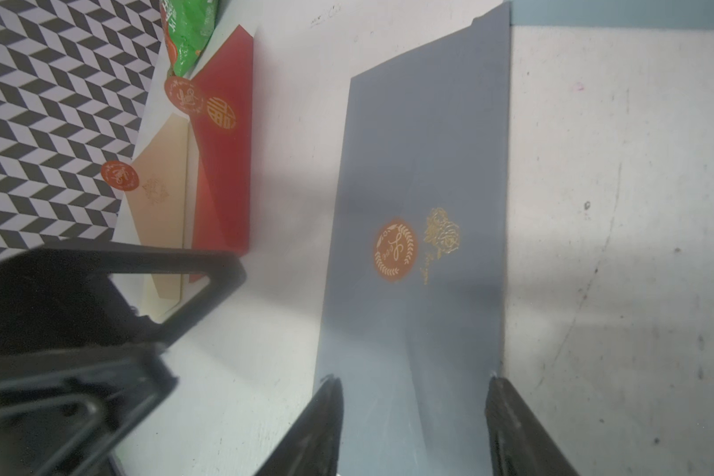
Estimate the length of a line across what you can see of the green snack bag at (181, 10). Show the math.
Physical span ≈ 7.1 cm
Edges: (160, 10), (216, 10)
Apparent span = 216 − 160 = 56 px
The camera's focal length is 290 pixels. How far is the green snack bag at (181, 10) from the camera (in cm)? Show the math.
Depth = focal length × physical span / apparent span = 290 × 7.1 / 56 = 36.8 cm
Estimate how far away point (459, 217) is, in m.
0.14
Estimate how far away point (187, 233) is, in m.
0.31
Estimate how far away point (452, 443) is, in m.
0.12
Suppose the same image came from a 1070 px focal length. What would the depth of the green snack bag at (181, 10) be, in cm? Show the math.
Depth = focal length × physical span / apparent span = 1070 × 7.1 / 56 = 135.7 cm
